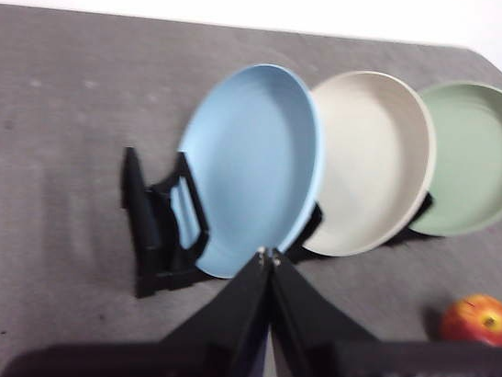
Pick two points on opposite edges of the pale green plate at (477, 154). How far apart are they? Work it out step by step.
True size ≈ 18.4 cm
Edge pixels: (470, 231), (482, 85)
Size in pixels = √((482 - 470)² + (231 - 85)²) = 146 px
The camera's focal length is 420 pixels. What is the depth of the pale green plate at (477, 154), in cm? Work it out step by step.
Distance from the camera = focal length · true size / size in pixels = 420 · 18.4 / 146 = 52.9 cm
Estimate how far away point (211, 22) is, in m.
0.780
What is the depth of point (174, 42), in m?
0.697
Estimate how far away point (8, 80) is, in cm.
52.0
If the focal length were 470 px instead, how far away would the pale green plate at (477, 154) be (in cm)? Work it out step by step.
Distance from the camera = focal length · true size / size in pixels = 470 · 18.4 / 146 = 59.2 cm
